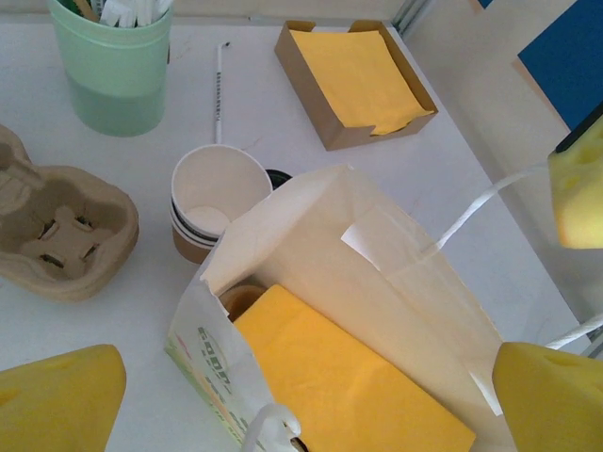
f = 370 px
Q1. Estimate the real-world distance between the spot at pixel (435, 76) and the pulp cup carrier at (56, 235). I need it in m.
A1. Close to 0.773 m.

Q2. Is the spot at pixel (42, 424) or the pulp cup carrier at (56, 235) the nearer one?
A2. The spot at pixel (42, 424) is in front.

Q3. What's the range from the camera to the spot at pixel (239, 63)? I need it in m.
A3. About 0.571 m.

